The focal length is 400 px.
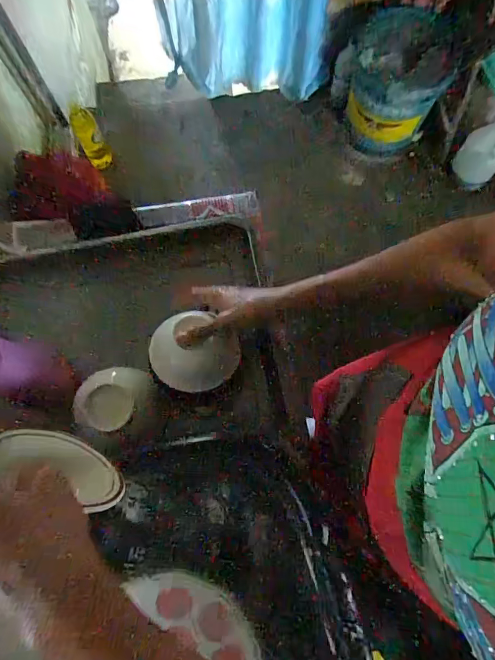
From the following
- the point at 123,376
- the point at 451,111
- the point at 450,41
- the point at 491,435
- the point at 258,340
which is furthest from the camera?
the point at 451,111

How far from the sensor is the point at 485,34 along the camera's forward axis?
3.726ft

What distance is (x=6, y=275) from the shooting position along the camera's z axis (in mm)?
580

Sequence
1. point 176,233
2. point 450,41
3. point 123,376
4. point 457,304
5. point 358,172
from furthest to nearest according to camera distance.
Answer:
point 358,172, point 450,41, point 176,233, point 123,376, point 457,304

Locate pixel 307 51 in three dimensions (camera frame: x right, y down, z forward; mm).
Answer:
(208, -952, 1416)

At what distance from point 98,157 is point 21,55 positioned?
35.6 centimetres

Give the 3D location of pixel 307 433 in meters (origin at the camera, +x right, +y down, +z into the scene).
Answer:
(0.064, 0.111, 0.423)

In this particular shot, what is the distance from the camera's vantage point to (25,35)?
6.330 feet

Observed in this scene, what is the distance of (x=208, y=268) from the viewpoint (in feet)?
2.085

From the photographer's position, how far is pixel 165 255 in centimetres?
61.2

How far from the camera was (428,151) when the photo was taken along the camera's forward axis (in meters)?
1.458

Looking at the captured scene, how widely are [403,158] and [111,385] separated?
1427 millimetres

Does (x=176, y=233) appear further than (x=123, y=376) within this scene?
Yes

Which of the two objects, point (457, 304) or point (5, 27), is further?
point (5, 27)

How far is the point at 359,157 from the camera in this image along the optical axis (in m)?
1.507

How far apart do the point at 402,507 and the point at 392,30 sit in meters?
1.591

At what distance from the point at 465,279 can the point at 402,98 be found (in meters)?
1.136

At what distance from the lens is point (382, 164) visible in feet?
4.993

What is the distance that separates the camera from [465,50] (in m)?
1.156

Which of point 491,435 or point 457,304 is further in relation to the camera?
point 457,304

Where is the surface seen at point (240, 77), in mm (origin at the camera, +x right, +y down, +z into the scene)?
(-26, -983, 1616)

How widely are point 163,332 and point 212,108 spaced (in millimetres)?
1502

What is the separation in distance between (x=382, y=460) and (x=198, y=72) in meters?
1.629
